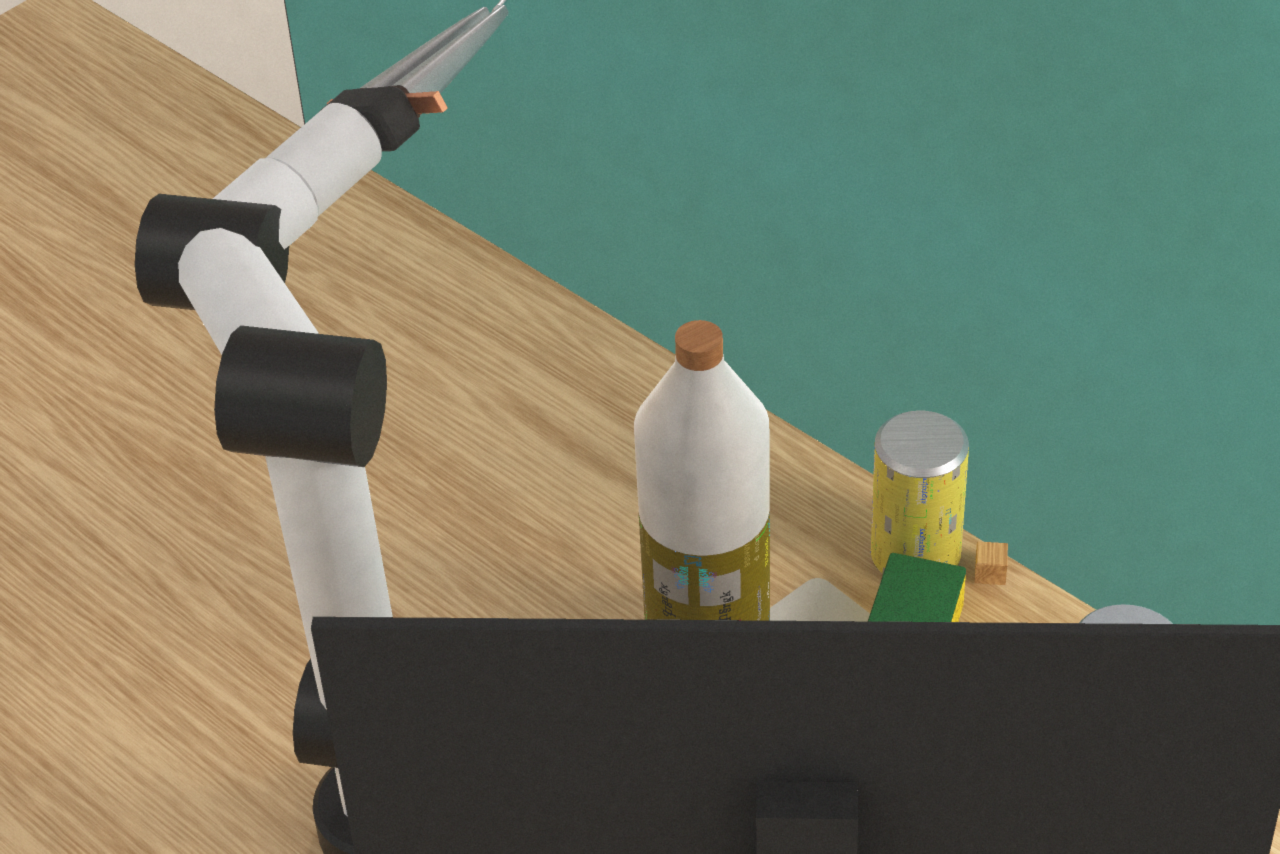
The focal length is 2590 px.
(1) Am I right that the can is wider than 0.4 feet? Reply YES or NO.
Solution: NO
(2) Tell me the distance from the camera to the can. In feet, please.
Solution: 5.9
(3) Give an estimate of the overall length of the can. In feet, please.
Solution: 0.3
